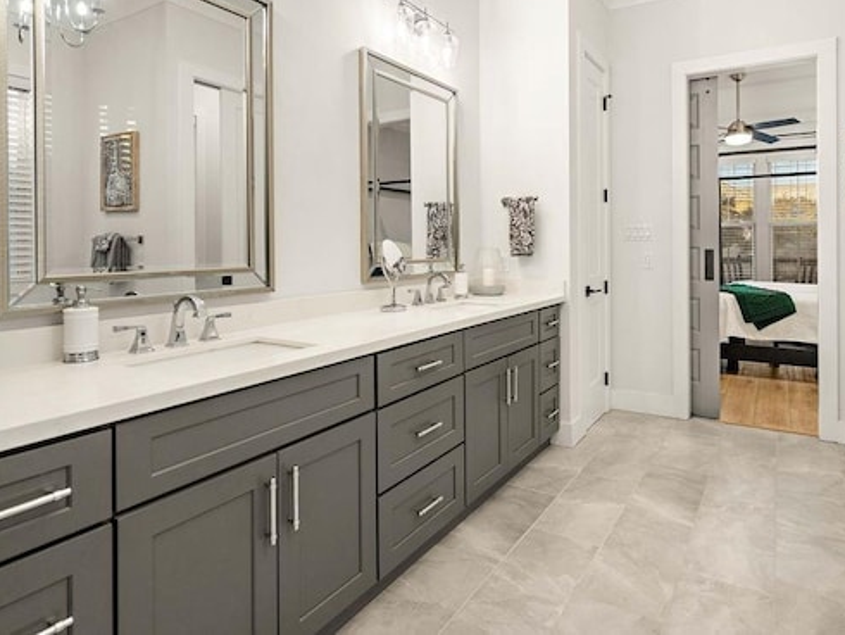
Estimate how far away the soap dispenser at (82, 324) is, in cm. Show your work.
Opposite edges: (80, 285), (80, 363)
Real size ≈ 20.6 cm
Size in the image = 363 - 285 = 78 px
Focal length ≈ 560 px
Depth = focal length · real size / size in the image = 560 · 20.6 / 78 = 147.9 cm
